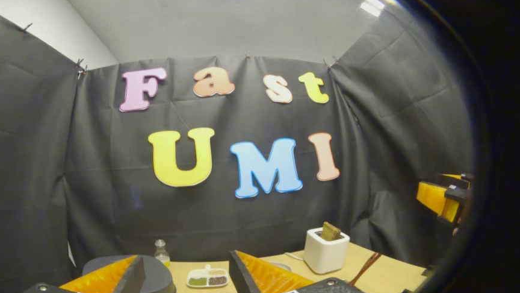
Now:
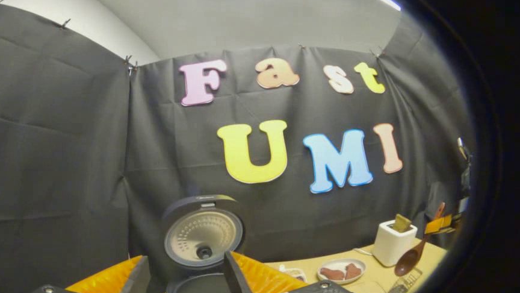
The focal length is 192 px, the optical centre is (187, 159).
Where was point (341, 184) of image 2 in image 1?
[267, 190]
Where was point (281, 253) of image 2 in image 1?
[209, 254]
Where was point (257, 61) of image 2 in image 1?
[197, 69]
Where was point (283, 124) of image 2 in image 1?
[211, 132]
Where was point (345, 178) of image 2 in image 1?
[271, 185]
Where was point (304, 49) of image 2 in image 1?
[248, 59]
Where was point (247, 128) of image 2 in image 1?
[176, 134]
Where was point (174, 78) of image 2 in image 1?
[116, 84]
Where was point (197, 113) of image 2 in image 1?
[132, 118]
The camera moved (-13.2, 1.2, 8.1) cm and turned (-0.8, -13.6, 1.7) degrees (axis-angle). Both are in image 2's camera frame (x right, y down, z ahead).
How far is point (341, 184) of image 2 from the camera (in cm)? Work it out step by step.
In image 1: (267, 190)
Lens distortion: too large to triangulate
Depth: about 72.5 cm
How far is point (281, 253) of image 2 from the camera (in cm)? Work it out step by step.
In image 1: (209, 254)
Lens distortion: too large to triangulate
Depth: about 77.6 cm
